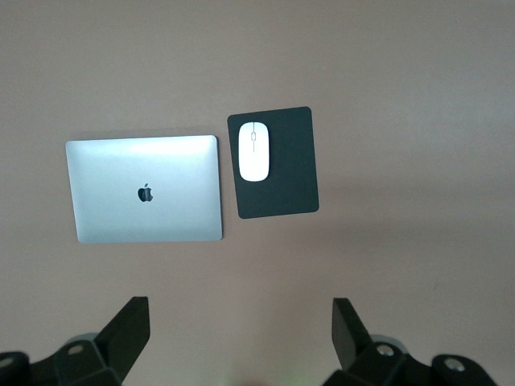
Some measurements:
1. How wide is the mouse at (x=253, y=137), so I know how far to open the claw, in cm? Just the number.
6.0
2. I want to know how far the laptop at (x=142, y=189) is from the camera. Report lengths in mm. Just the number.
628
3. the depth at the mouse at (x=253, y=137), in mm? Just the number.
606
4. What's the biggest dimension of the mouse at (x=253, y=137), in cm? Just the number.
11.4
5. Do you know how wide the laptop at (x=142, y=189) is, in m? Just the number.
0.210
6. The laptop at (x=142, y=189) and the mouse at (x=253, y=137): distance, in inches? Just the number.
9.7
